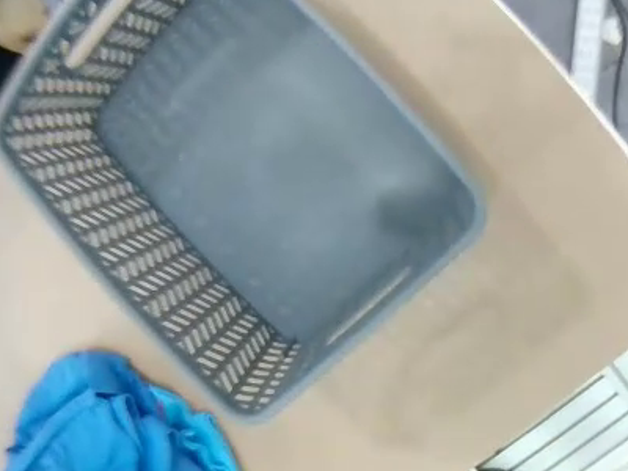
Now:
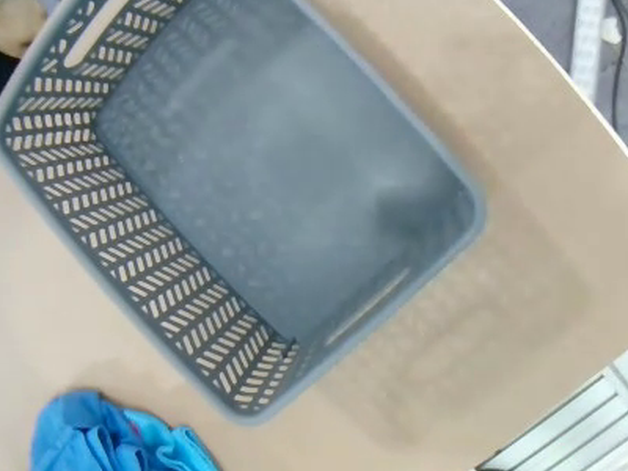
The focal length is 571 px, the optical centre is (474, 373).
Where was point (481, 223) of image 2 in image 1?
[481, 223]
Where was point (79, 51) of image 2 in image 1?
[81, 51]
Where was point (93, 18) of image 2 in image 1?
[95, 18]
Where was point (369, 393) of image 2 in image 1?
[370, 392]
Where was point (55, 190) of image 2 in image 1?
[56, 190]
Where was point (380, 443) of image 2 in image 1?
[381, 442]
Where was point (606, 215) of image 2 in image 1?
[606, 215]
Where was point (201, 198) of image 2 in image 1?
[203, 198]
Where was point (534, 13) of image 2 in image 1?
[535, 13]
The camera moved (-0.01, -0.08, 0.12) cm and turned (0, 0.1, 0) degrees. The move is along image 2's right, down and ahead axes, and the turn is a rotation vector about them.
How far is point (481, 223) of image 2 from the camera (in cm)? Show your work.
In image 1: (481, 223)
Lens distortion: small
With the camera's turn undone = (481, 223) rotated by (0, -0.1, 0) degrees = (480, 223)
Parallax in x = 480 - 481 = -1 px, too small to triangulate
Depth ≈ 30.6 cm
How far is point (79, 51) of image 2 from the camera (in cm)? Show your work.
In image 1: (81, 51)
Lens distortion: too large to triangulate
Depth ≈ 28.9 cm
